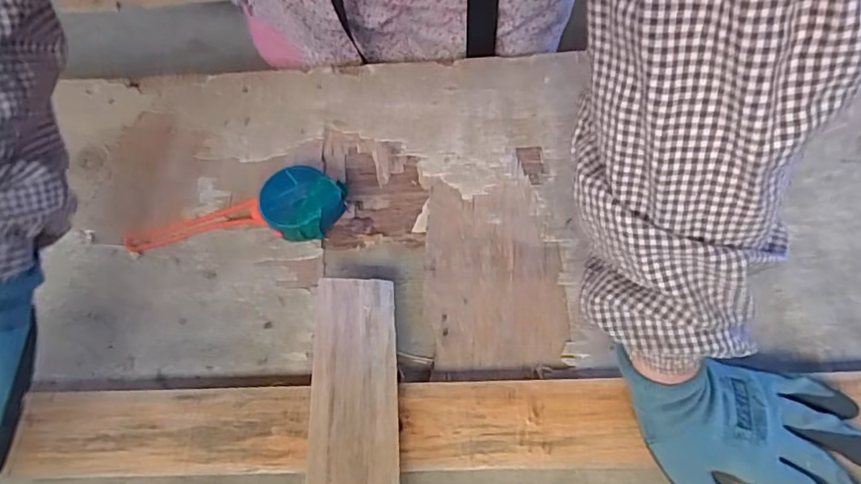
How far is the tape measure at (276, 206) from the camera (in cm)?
49.6
